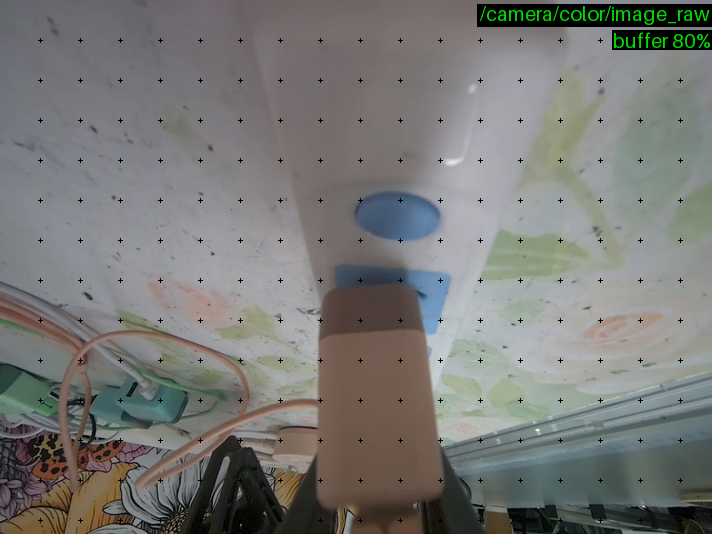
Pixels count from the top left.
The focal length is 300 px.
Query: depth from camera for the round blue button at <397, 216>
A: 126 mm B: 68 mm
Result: B
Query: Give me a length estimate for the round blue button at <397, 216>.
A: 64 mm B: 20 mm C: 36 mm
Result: B
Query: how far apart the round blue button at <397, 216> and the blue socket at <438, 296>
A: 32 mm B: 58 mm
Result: A
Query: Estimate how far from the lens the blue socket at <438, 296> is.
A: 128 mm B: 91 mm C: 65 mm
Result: B
